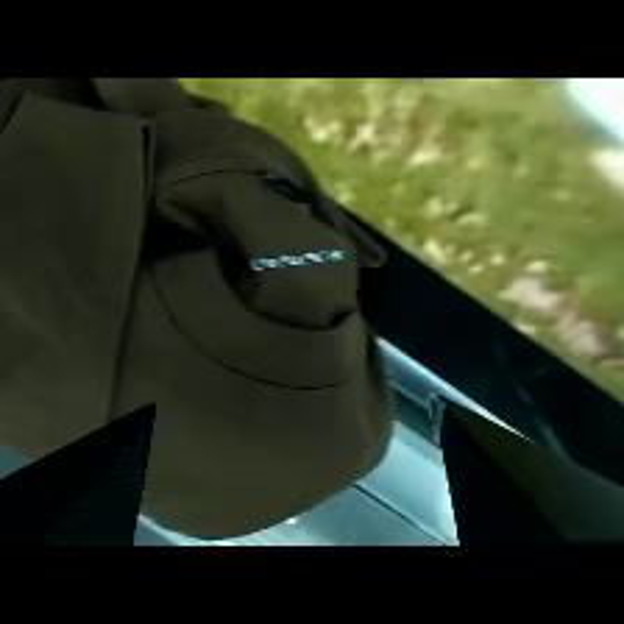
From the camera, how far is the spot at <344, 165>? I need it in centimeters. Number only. 28
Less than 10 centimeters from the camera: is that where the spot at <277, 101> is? No.
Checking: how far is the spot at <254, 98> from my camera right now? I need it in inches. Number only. 11
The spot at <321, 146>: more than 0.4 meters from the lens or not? No.
